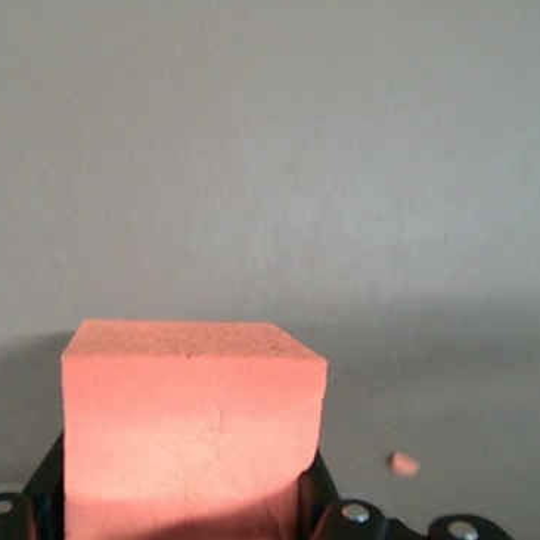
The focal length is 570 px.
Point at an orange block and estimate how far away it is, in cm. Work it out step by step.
Pixel: (195, 418)
Edge pixels: (64, 465), (305, 466)
Span in the image = sqrt((305 - 64)**2 + (466 - 465)**2) = 241 px
Actual span ~ 5.2 cm
Distance = focal length * actual span / span in the image = 570 * 5.2 / 241 = 12.3 cm
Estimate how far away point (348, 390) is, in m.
0.22
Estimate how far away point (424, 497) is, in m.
0.23
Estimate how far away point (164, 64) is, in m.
0.21
